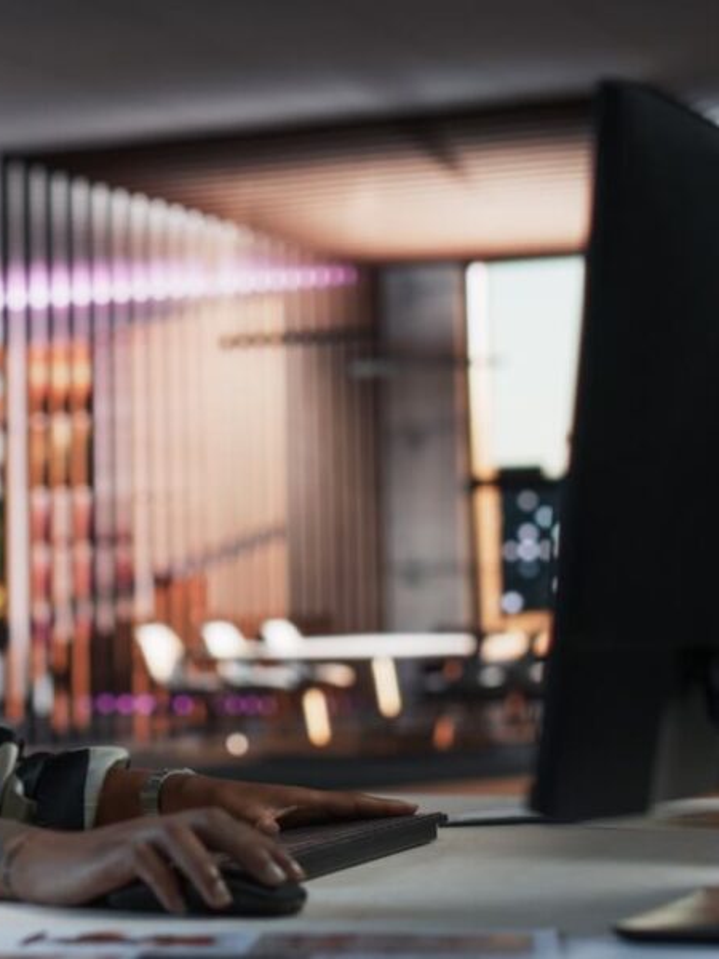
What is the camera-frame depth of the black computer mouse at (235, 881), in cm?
140.2
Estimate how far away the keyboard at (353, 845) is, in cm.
165.2
